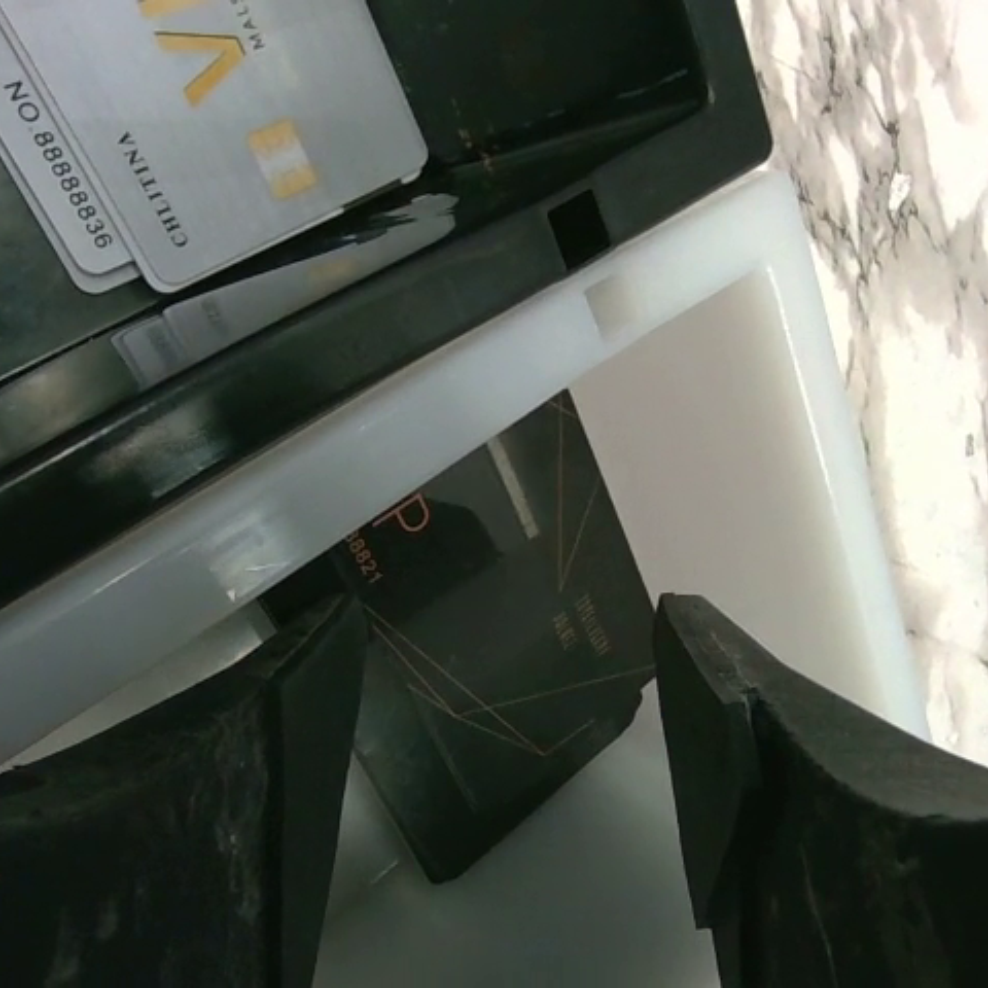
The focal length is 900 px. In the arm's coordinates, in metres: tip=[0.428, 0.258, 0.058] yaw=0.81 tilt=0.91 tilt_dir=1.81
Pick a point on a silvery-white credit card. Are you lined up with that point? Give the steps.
Silvery-white credit card: pixel (227, 101)
Spot straight below the gripper: (449, 584)
Offset right in the image ≈ -0.033 m
Offset up in the image ≈ 0.083 m
Image right, in the arm's axes = (cos(yaw), sin(yaw)) = (cos(0.81), sin(0.81)) = (0.689, 0.724)
Image up, in the arm's axes = (-sin(yaw), cos(yaw)) = (-0.724, 0.689)
Move = offset right · image right + offset up · image up = -0.033 · (0.689, 0.724) + 0.083 · (-0.724, 0.689) = (-0.083, 0.033) m
Target = tip + move = (0.428, 0.258) + (-0.083, 0.033) = (0.345, 0.291) m
Length of the move = √((-0.083)² + 0.033²) = 0.089 m
Lined up (within 0.02 m)? 0.089 ≥ 0.02, so no
